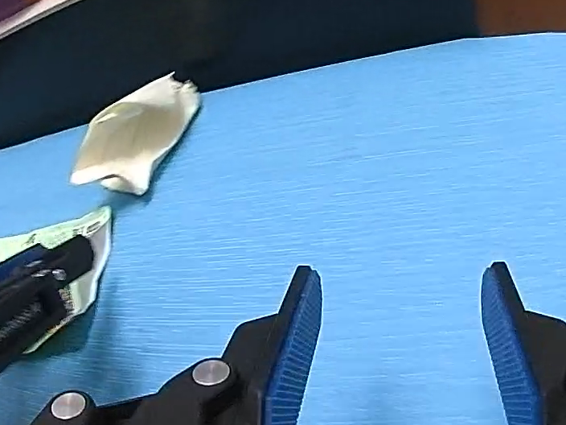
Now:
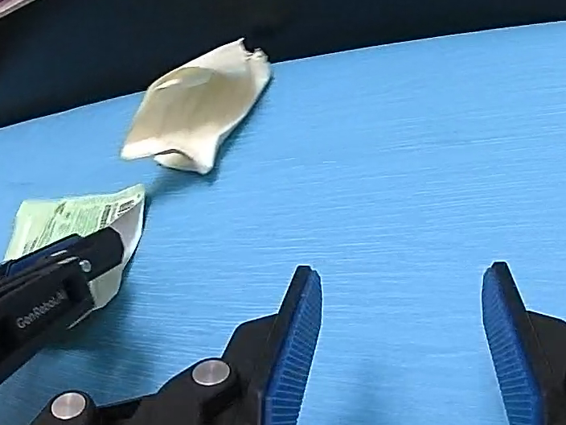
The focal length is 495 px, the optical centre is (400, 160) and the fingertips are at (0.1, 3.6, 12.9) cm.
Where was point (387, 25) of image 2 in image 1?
[307, 52]
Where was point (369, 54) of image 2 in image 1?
[291, 80]
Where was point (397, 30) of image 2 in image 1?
[316, 56]
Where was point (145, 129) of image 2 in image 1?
[90, 157]
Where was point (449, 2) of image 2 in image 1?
[362, 27]
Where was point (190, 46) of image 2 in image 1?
[133, 79]
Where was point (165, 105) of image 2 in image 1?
[107, 136]
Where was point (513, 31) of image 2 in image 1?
[423, 51]
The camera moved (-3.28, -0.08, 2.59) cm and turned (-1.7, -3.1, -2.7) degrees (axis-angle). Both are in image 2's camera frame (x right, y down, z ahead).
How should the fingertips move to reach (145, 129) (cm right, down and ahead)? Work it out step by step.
Match in image 1: (90, 157)
Lens distortion: too large to triangulate
Estimated depth ≈ 23.1 cm
Right of the camera ≈ -13.1 cm
Down from the camera ≈ -1.6 cm
From the fingertips = (right, down, depth) − fingertips = (-13.1, -1.6, 23.1) − (0.1, 3.6, 12.9) = (-13.2, -5.2, 10.2) cm
Between the fingers? no
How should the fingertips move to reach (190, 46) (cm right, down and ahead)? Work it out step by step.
Match in image 1: (133, 79)
Lens distortion: too large to triangulate
Estimated depth ≈ 30.5 cm
Right of the camera ≈ -14.1 cm
Down from the camera ≈ -7.7 cm
From the fingertips = (right, down, depth) − fingertips = (-14.1, -7.7, 30.5) − (0.1, 3.6, 12.9) = (-14.2, -11.3, 17.6) cm
Between the fingers? no
